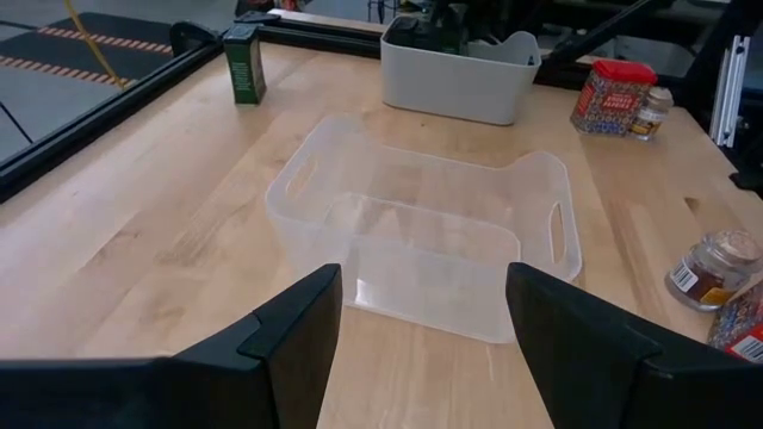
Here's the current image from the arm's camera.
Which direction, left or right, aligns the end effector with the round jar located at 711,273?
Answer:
right
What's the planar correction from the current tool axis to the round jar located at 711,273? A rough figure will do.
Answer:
0.23 m right, 0.08 m down
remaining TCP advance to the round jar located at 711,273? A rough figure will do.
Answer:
roughly 0.16 m
